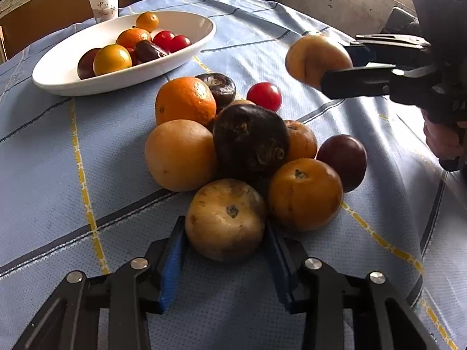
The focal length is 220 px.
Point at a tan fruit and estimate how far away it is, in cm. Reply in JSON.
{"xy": [179, 149], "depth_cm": 11.6}
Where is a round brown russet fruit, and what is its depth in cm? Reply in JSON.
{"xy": [227, 212], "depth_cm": 10.3}
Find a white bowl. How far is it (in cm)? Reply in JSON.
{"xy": [54, 74], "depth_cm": 21.0}
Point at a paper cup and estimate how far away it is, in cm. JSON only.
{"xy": [103, 3], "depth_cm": 32.2}
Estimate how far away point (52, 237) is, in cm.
11.2
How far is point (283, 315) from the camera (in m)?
0.09
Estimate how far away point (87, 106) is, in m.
0.19
